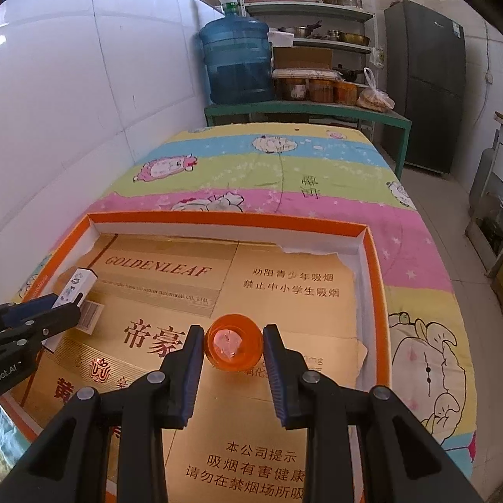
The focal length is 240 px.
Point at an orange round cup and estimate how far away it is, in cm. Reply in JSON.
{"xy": [248, 353], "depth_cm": 11.2}
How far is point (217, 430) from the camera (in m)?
0.12
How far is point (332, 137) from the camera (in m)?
0.42
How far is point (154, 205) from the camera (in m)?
0.29
